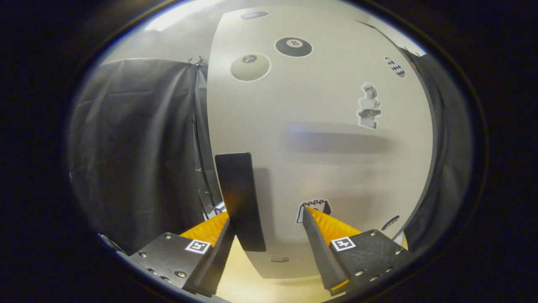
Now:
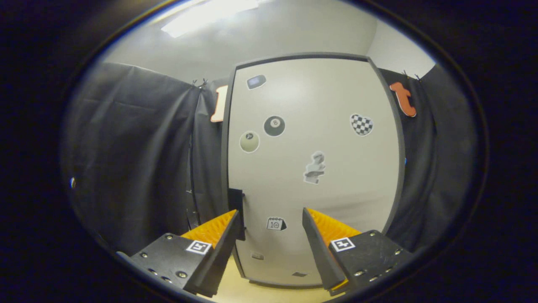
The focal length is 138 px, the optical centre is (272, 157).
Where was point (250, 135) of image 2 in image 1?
[251, 58]
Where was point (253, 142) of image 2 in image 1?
[258, 66]
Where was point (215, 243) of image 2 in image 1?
on the gripper
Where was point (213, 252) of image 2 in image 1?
on the gripper
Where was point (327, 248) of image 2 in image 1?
on the gripper
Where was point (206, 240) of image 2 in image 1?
on the gripper
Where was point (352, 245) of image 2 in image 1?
on the gripper
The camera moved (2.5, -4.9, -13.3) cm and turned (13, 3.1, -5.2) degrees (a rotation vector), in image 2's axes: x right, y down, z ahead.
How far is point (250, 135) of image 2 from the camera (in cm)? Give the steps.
In image 1: (251, 58)
Lens distortion: too large to triangulate
Depth ~ 26.7 cm
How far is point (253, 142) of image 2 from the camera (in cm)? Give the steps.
In image 1: (258, 66)
Lens distortion: too large to triangulate
Depth ~ 26.4 cm
